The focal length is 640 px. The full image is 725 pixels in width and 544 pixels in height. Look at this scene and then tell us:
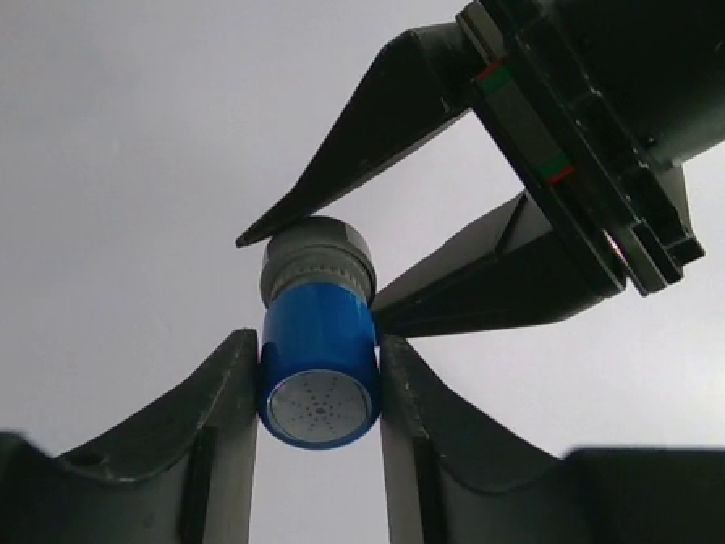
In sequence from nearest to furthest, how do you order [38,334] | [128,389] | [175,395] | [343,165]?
[175,395]
[343,165]
[38,334]
[128,389]

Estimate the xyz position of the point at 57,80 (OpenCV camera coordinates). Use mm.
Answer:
(-249, -157, 503)

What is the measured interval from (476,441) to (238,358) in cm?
5.5

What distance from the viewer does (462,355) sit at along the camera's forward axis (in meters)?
0.653

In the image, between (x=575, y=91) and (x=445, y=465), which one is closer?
(x=445, y=465)

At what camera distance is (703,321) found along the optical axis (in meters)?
0.709

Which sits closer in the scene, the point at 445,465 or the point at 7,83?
the point at 445,465

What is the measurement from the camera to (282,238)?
173 millimetres

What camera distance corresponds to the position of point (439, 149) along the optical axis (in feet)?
1.958

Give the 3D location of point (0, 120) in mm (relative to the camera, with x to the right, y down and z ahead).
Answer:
(-296, -124, 502)

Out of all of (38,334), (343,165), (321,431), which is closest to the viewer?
(321,431)

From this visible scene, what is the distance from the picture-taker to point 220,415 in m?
0.096

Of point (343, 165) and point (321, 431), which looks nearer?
point (321, 431)

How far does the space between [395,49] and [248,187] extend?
431mm

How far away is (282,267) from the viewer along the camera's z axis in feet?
0.535

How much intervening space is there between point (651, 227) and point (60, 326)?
539 mm

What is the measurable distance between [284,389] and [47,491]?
3.59 inches

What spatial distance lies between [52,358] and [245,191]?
236mm

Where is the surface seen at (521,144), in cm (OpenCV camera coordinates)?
(3.6, -2.9, 14.6)

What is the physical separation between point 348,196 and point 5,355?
34.5 cm

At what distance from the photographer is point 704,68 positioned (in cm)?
14.5

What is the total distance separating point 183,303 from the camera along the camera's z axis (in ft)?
1.916

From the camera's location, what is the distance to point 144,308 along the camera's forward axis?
576 millimetres
